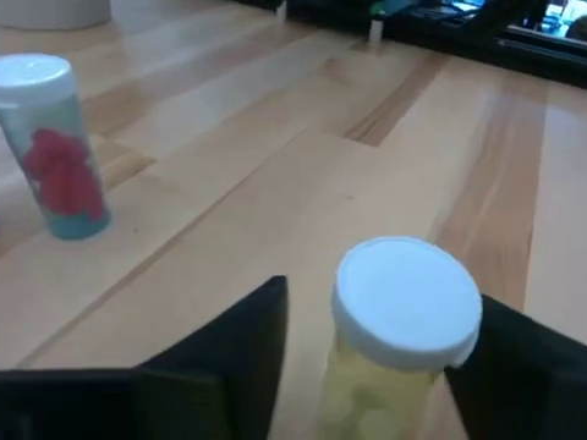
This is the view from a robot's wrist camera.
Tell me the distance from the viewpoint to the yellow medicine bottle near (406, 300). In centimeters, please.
6.9 centimeters
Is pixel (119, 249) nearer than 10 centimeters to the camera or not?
No
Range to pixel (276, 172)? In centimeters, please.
20.8 centimeters
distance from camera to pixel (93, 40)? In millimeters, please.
337 millimeters
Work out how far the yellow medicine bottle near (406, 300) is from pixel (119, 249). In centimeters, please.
12.6 centimeters
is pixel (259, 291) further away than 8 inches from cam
No
